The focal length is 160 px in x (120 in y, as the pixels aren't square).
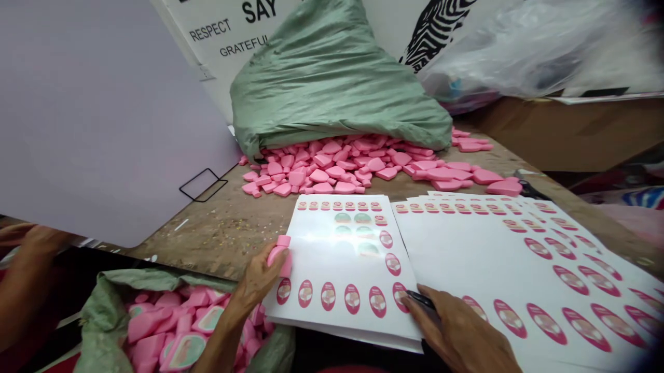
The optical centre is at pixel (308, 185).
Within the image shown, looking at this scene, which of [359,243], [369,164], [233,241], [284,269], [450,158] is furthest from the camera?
[450,158]

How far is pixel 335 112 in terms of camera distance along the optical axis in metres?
0.593

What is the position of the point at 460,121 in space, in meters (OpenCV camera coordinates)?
(0.775, -0.435, 0.824)

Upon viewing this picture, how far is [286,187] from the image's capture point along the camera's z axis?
21.31 inches

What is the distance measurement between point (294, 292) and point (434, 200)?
1.412ft

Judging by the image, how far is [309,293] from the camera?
286 millimetres

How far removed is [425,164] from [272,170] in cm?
51.6

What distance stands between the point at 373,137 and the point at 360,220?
1.476 ft

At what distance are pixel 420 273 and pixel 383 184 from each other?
32.5 cm

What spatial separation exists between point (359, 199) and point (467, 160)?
1.514ft

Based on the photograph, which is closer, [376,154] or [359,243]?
[359,243]

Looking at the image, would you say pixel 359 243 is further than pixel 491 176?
No

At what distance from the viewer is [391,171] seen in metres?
0.534

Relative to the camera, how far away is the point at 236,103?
0.687m

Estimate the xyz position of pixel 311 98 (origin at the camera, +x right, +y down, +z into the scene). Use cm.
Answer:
(1.0, -43.4, 60.5)

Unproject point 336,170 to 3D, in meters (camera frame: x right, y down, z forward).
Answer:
(0.093, -0.068, 0.546)

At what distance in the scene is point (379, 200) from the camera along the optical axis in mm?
447

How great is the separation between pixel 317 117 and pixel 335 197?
40.0 cm

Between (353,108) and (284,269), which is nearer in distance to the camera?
(284,269)

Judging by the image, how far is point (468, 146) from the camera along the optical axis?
0.601 m

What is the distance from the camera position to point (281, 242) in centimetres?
32.1

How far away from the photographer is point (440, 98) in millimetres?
709

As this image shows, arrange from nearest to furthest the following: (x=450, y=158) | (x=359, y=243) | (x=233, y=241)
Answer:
(x=359, y=243)
(x=233, y=241)
(x=450, y=158)
